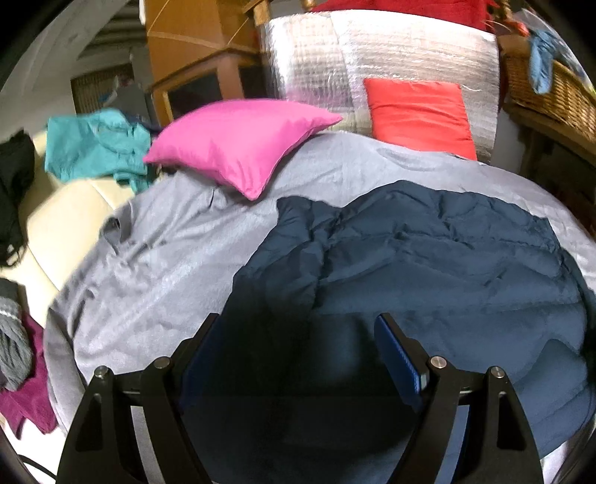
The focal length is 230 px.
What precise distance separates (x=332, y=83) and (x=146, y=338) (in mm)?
1007

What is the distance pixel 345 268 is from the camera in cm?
18.8

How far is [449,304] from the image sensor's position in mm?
130

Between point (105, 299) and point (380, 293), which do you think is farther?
point (105, 299)

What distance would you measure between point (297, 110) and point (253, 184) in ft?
0.806

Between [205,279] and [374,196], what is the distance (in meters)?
0.241

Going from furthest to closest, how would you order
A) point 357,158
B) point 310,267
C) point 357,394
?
point 357,158
point 310,267
point 357,394

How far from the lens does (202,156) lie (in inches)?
15.63

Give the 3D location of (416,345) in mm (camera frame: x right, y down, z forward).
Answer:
(49, 38, 81)

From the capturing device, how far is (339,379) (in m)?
0.117

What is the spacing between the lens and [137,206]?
1.468 feet

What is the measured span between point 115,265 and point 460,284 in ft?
1.780

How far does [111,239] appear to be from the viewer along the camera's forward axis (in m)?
0.382

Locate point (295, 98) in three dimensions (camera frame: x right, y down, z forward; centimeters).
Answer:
(-1.0, -67.0, 80.7)

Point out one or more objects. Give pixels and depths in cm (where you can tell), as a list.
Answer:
- red pillow (417, 112): 60.5 cm
- pink pillow (238, 145): 38.3 cm
- silver foil panel (373, 52)
- wicker basket (566, 93)
- grey sheet (168, 268): 33.2 cm
- dark navy quilted jacket (428, 261): 16.6 cm

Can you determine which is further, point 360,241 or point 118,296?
point 118,296

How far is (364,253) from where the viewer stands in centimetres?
19.4

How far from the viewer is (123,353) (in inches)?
8.55
